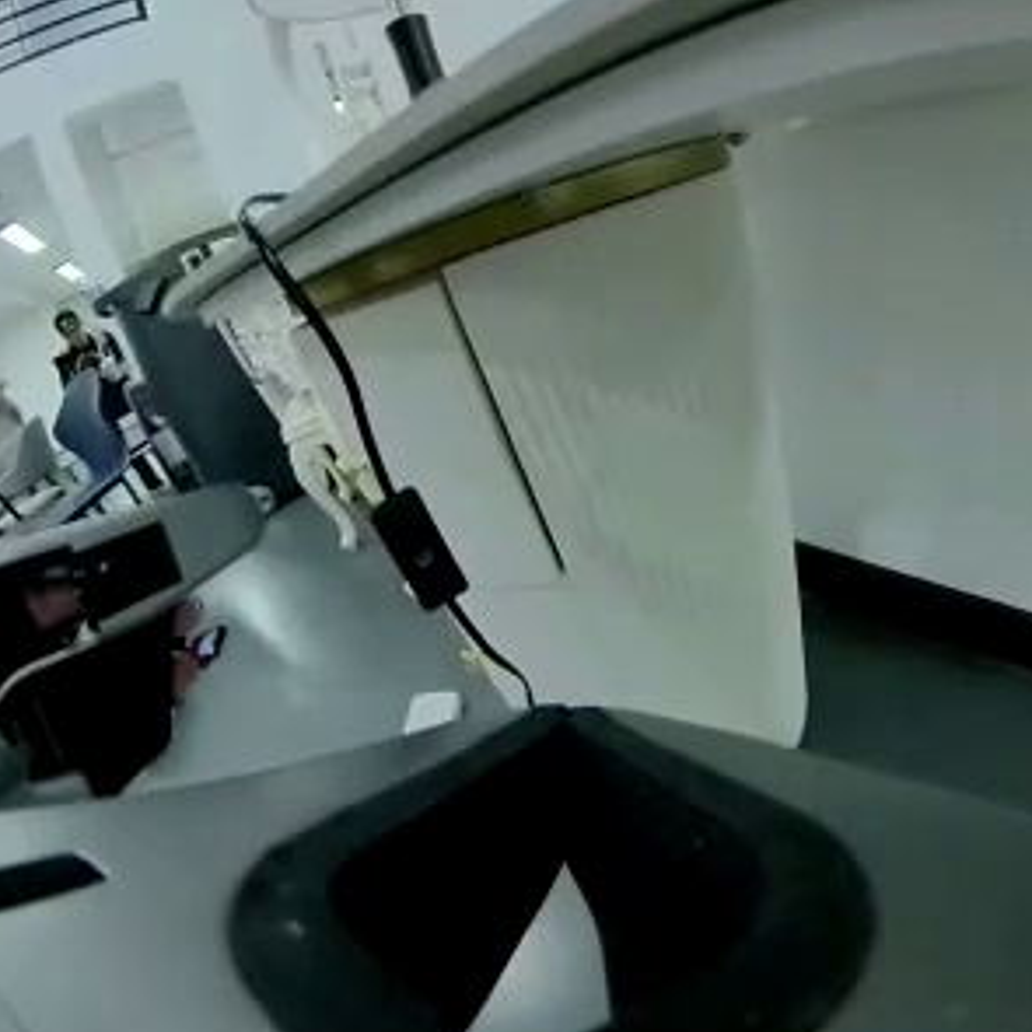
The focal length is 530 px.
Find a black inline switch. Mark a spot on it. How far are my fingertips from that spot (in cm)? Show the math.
Where the fingertips would meet: pixel (530, 701), depth ≈ 10.7 cm
Black inline switch: pixel (404, 526), depth ≈ 24.4 cm
Forward = object depth - fingertip depth = 24.4 - 10.7 = 13.7 cm
Right of the fingertips ≈ -6.9 cm
Down from the fingertips ≈ -1.8 cm
Total distance = √(forward² + right² + down²) = √(13.7² + (-6.9)² + (-1.8)²) = 15.4 cm
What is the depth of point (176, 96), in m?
2.828
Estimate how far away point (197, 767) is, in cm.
92.9
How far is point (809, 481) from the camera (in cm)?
77.1
